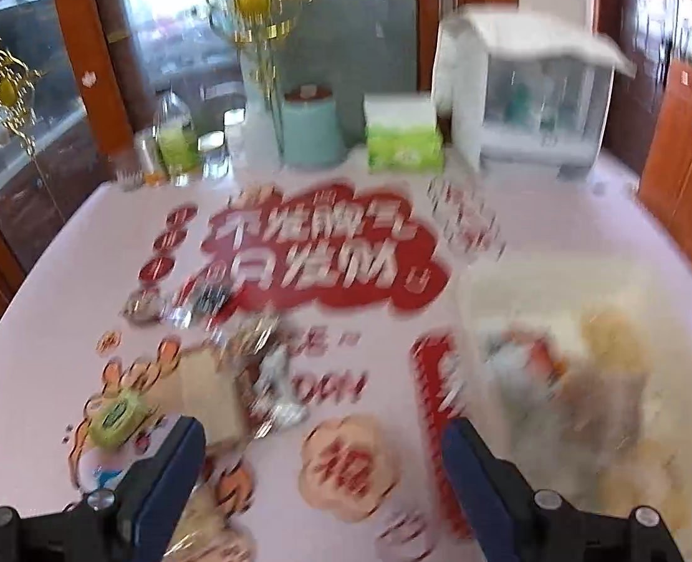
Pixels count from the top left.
**How much distance lies between the white appliance near 528,97 and the surface at 229,358, point to point? Measure in millimetres. Answer in a sentence.**
The 3D distance between the white appliance near 528,97 and the surface at 229,358 comes to 560 millimeters.

**Is it more than 400 millimeters from the camera to the green tissue box near 403,138?**
yes

**Which is closer to where the photo was taken from, the teal canister near 313,131 or the green packet near 120,418? Answer in a sentence.**
Measured from the camera, the closer of the teal canister near 313,131 and the green packet near 120,418 is the green packet.

**Give me the range from the camera to the white appliance near 528,97. Measure in millimetres. Answer in a sentence.**
Looking through the camera, the white appliance near 528,97 is about 498 millimeters away.

**Next, the distance between the green tissue box near 403,138 and the beige packet near 210,396. Measure in millimetres. Answer in a sentence.**
Taking depth into account, the green tissue box near 403,138 and the beige packet near 210,396 are 500 millimeters apart.

